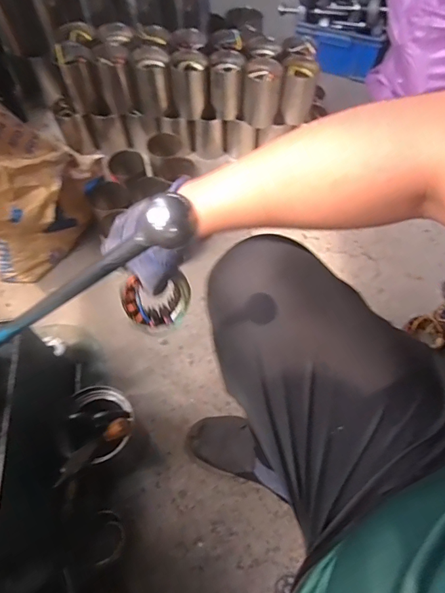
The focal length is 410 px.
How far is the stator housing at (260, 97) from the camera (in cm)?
104.3
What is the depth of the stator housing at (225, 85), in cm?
104.5
